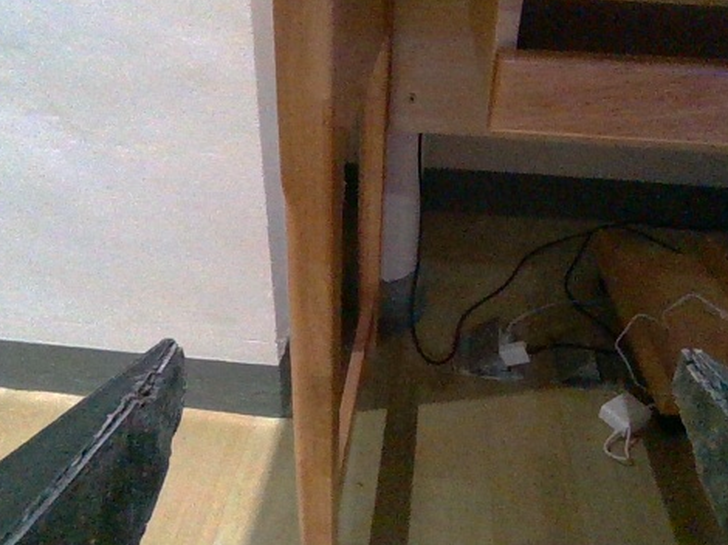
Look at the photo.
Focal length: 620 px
Distance from the jaw tips to the square desk leg along the approach axis, in cm? Roughly is fine.
around 30 cm
Does the square desk leg lie left or right of the jaws?
left
